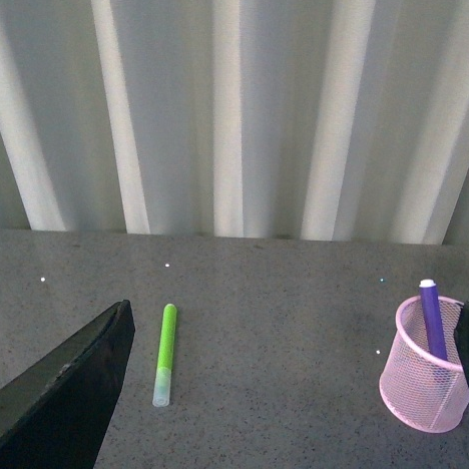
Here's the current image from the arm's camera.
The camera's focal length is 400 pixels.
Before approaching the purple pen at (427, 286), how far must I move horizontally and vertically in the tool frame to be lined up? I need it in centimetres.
15.4 cm to the right, 16.1 cm down.
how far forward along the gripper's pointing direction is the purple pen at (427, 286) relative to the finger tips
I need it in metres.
0.223 m.
